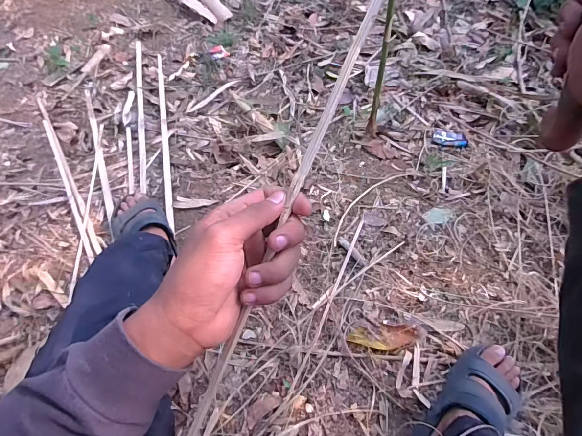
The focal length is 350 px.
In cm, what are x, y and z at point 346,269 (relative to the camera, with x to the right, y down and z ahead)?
(12.5, 11.6, 78.2)

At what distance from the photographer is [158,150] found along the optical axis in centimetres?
93.4

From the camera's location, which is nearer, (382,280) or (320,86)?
(382,280)

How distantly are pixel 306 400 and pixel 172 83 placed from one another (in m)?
0.94

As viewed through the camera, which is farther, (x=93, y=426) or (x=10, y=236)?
(x=10, y=236)

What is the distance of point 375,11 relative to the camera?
0.28m

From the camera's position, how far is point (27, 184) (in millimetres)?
876

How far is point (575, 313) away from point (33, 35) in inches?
64.88

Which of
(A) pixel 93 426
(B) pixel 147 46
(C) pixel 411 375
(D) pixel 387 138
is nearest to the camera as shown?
(A) pixel 93 426

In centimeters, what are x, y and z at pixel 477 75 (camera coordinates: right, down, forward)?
(63.3, -48.3, 118.1)

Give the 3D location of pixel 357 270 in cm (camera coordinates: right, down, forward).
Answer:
(15.0, 11.8, 78.4)

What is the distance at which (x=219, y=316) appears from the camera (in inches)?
9.64

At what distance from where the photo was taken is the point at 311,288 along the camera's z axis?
778 mm

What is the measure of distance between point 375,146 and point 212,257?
2.653 ft

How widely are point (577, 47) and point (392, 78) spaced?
37.75 inches

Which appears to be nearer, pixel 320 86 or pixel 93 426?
pixel 93 426

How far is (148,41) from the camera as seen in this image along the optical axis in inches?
48.95

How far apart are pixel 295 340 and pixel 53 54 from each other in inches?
48.10

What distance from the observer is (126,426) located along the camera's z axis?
0.24 metres

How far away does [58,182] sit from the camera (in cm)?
89.4

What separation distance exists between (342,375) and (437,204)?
461mm

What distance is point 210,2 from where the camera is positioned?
1.32m

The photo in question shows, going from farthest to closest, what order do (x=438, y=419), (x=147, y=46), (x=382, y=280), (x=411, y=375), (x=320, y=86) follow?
(x=147, y=46) > (x=320, y=86) > (x=382, y=280) > (x=411, y=375) > (x=438, y=419)
